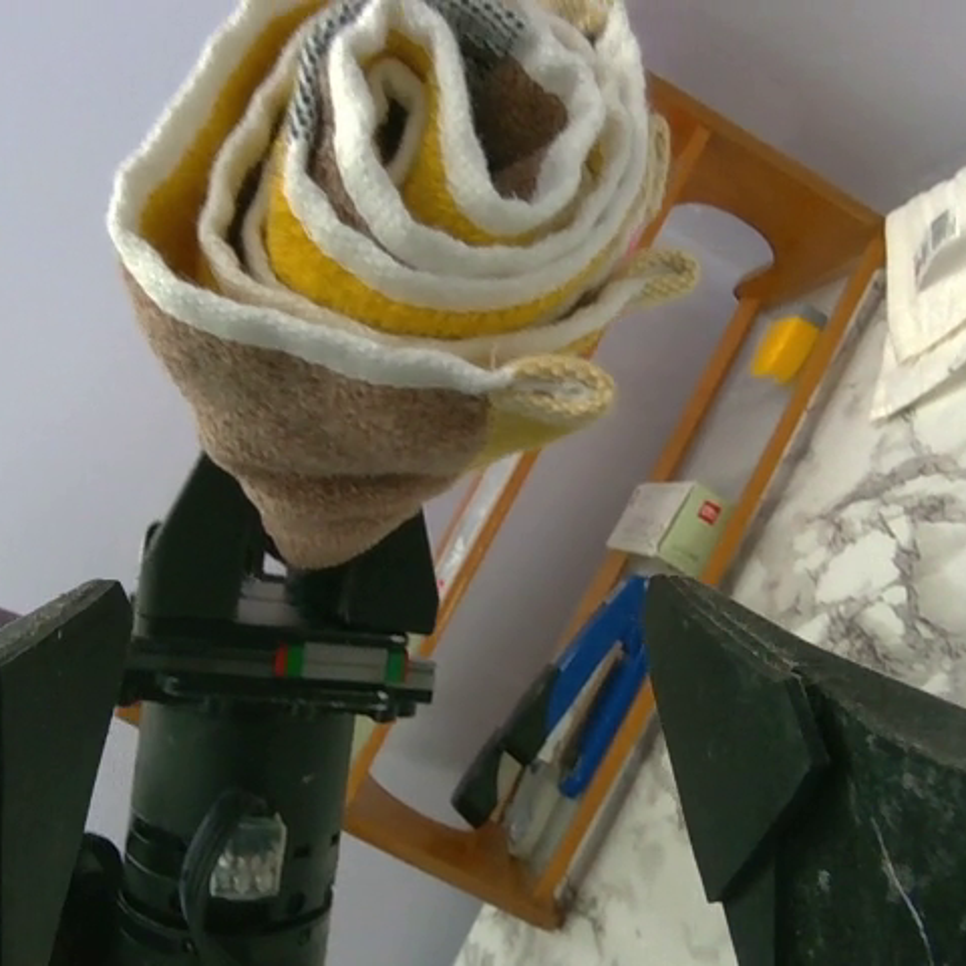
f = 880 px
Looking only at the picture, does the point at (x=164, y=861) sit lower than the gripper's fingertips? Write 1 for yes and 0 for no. 1
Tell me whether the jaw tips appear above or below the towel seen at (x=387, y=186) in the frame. below
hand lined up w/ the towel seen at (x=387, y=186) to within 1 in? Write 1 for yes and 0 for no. 0
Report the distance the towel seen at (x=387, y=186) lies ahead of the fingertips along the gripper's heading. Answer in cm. 1.1
